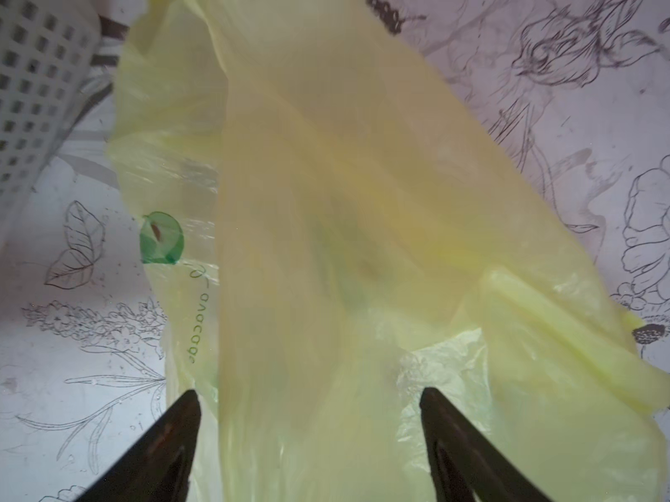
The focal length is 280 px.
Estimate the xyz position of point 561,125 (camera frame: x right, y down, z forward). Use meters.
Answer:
(0.144, -0.075, 0.194)

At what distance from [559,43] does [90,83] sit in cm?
29.7

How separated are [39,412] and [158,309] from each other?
137 mm

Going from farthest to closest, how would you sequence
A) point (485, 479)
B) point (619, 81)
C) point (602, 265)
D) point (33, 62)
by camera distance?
point (602, 265)
point (619, 81)
point (33, 62)
point (485, 479)

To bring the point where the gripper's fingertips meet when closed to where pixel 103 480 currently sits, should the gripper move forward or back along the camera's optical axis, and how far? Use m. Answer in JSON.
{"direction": "back", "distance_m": 0.038}

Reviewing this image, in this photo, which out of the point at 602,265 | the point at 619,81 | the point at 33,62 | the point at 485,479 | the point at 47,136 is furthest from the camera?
the point at 602,265

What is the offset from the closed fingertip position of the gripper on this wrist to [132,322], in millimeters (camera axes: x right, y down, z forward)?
(-145, 1, 105)

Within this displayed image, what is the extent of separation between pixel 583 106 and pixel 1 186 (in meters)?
0.359

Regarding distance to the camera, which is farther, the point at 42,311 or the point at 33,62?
the point at 42,311

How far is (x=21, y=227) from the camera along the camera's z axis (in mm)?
182

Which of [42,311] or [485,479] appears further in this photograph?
[42,311]

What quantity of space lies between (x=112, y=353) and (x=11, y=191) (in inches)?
4.81

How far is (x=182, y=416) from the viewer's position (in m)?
0.080

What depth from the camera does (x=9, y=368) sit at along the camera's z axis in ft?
0.662

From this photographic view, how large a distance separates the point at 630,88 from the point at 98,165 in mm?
347

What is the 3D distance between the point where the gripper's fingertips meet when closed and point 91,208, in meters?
0.200

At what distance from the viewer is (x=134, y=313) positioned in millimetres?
200

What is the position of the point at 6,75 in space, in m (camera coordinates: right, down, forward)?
(-0.155, -0.077, 0.117)

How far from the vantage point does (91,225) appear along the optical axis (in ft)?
0.606

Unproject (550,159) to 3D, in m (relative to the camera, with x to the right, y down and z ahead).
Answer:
(0.140, -0.056, 0.198)

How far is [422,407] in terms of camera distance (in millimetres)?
101

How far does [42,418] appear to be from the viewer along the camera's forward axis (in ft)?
0.695

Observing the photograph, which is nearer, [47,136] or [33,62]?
[33,62]

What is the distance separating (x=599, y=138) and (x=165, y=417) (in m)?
0.273

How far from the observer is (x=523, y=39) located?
0.182 meters

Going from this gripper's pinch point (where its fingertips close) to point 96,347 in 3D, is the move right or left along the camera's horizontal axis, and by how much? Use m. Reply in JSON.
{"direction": "left", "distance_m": 0.177}

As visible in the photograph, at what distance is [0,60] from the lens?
0.111 metres
